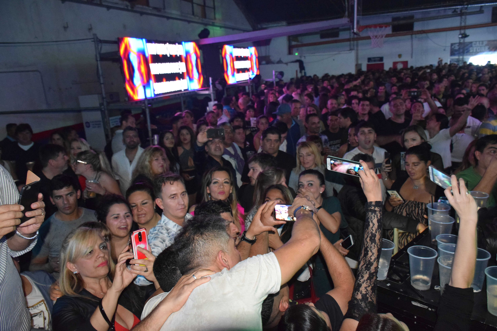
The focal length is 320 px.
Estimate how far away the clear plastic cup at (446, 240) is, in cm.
173.9
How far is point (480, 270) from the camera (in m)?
1.479
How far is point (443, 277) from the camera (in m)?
1.522
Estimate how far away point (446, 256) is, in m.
1.608
